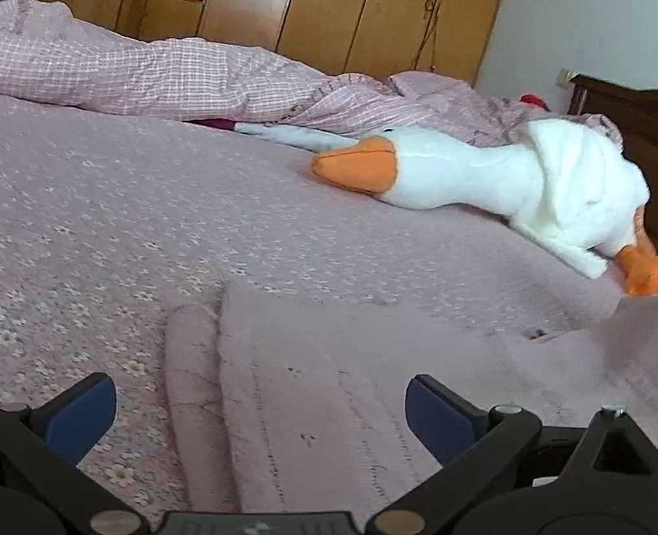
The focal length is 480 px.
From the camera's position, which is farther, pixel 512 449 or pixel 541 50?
pixel 541 50

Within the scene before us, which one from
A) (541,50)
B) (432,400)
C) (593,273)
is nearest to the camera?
(432,400)

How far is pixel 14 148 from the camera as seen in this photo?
1.442 ft

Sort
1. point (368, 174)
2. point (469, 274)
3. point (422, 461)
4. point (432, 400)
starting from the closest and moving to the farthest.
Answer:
1. point (432, 400)
2. point (422, 461)
3. point (469, 274)
4. point (368, 174)

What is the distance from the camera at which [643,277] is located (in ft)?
2.561

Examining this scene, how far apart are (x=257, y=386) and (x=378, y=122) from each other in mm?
795

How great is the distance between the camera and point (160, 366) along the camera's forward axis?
24.8 cm

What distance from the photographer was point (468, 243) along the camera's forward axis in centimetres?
67.7

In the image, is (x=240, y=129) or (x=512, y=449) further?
(x=240, y=129)

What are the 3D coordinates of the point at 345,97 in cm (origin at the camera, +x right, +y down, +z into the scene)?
(3.8, -33.3, 91.1)

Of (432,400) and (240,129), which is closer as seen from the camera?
(432,400)

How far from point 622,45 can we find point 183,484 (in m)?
2.302

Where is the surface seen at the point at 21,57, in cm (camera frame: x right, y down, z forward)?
(-46.9, -33.5, 59.2)

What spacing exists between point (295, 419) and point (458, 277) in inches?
13.66

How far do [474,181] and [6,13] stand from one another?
3.616ft

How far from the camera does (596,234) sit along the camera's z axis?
36.37 inches

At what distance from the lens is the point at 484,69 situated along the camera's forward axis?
2718mm

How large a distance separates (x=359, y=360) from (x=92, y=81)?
63.0 centimetres

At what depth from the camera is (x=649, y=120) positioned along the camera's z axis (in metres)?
1.475

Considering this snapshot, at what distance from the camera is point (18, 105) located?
1.889 ft

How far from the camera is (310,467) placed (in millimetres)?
213

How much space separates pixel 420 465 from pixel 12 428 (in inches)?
8.58

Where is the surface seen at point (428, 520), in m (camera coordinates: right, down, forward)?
(0.016, 0.037, 0.063)
